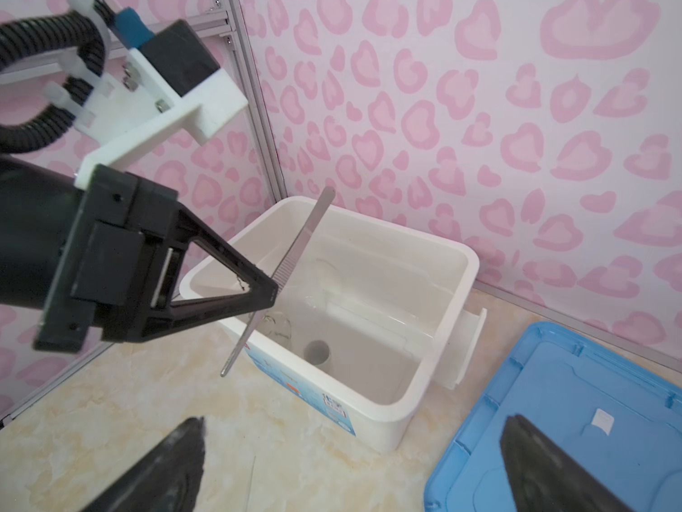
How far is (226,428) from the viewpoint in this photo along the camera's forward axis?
0.430 m

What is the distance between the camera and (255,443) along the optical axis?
1.347ft

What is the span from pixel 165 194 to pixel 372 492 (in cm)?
38.0

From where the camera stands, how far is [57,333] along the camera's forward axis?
0.107 metres

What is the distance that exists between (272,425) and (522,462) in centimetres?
41.0

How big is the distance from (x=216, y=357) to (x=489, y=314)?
46.5cm

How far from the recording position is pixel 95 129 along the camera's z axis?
5.83 inches

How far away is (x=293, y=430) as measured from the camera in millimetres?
417

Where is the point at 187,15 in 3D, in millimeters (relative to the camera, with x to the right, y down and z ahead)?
(-276, -406, 566)

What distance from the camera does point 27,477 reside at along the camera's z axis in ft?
1.373

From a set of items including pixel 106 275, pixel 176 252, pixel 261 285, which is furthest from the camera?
pixel 261 285

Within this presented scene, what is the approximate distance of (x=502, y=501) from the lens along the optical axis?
32.5cm

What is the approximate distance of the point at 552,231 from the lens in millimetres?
453

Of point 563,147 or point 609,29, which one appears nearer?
point 609,29

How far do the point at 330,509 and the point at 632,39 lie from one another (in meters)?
0.580

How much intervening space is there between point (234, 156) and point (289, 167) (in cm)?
13.0

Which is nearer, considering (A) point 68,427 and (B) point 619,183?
(B) point 619,183

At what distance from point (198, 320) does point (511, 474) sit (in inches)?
5.93

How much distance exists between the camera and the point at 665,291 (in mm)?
398

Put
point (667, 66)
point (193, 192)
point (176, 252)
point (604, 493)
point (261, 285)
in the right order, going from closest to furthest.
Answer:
point (604, 493)
point (176, 252)
point (261, 285)
point (667, 66)
point (193, 192)

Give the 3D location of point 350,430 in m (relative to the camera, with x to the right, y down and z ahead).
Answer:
(0.013, 0.212, 0.389)

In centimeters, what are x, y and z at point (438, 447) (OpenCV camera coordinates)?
(12.4, 22.7, 37.6)

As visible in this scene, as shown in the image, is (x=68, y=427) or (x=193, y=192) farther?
(x=193, y=192)
